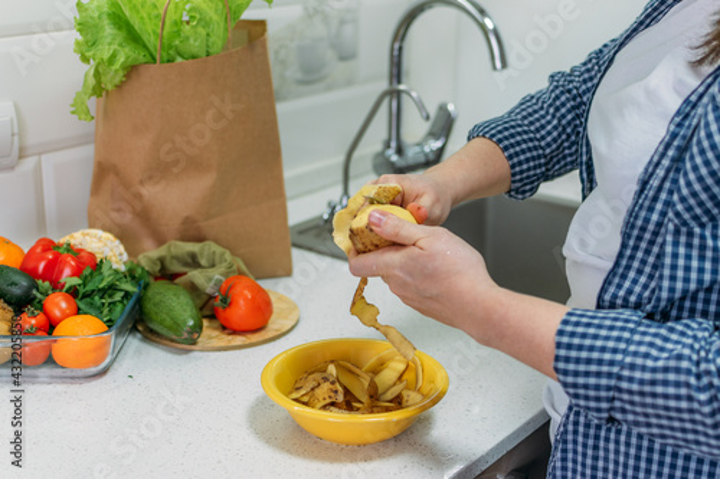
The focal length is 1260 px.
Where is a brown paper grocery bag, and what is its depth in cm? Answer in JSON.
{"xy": [195, 156], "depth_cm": 166.1}
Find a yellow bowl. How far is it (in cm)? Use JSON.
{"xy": [342, 422], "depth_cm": 133.9}
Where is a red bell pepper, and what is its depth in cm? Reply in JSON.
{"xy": [56, 261], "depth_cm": 154.6}
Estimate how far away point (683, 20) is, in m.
1.33
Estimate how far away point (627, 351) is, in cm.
118.6
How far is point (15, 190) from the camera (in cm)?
169.0
